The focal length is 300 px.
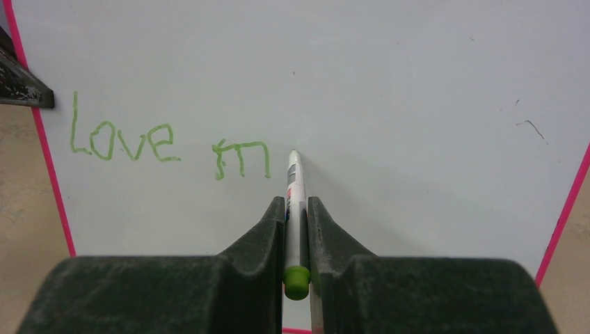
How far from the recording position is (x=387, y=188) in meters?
0.229

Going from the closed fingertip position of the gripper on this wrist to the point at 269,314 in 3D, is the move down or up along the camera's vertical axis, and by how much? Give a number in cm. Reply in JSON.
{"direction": "down", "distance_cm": 1.7}

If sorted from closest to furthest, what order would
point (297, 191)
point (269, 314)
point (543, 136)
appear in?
point (269, 314), point (297, 191), point (543, 136)

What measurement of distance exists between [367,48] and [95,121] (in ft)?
0.688

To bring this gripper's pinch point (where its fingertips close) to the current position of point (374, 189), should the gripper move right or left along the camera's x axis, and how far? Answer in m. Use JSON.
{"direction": "right", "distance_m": 0.058}

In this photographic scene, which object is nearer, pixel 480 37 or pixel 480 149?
pixel 480 37

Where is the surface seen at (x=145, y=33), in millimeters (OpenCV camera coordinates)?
(-108, -97, 208)

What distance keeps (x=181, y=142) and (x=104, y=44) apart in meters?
0.086

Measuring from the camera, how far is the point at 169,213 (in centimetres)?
25.4

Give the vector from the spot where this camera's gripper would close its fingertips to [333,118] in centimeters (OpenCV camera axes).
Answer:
(2.5, -5.3, 6.6)

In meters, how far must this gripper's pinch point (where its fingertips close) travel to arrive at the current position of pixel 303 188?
0.019

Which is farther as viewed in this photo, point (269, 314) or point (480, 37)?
point (480, 37)

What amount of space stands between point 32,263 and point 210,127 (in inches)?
12.61

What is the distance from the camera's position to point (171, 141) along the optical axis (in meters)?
0.233

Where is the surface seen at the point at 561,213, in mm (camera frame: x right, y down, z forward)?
(194, 30, 222)

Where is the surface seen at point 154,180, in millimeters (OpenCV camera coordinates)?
(-119, 7, 245)

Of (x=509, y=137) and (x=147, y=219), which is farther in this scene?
(x=147, y=219)

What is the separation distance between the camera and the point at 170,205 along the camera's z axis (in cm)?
25.1

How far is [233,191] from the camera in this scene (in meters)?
0.242

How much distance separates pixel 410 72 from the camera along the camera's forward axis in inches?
7.89

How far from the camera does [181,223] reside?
257mm

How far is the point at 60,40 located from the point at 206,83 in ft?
0.361

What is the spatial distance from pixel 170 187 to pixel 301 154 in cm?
11.2

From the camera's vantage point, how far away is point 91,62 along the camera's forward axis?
0.217 meters

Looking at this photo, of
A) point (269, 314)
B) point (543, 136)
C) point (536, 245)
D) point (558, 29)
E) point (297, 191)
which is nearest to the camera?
point (269, 314)

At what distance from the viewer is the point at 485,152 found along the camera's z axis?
8.38 inches

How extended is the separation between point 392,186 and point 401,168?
0.016 m
